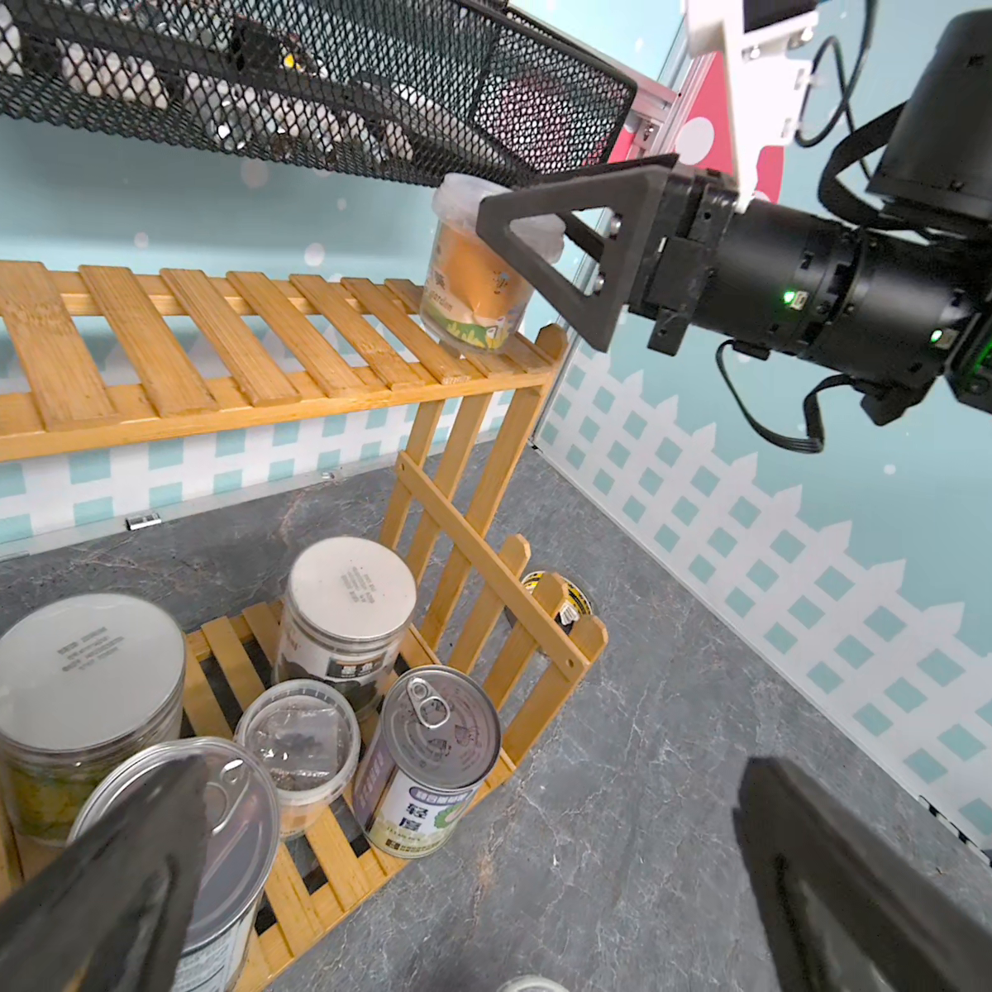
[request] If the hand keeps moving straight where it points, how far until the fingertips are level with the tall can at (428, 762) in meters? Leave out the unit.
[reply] 0.148
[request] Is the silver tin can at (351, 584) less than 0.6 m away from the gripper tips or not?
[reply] yes
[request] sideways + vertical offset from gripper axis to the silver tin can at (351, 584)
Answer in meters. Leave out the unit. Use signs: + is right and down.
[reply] [-0.075, 0.132]
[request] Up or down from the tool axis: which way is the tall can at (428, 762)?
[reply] down
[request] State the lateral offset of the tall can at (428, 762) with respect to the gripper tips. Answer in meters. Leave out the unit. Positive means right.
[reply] -0.021
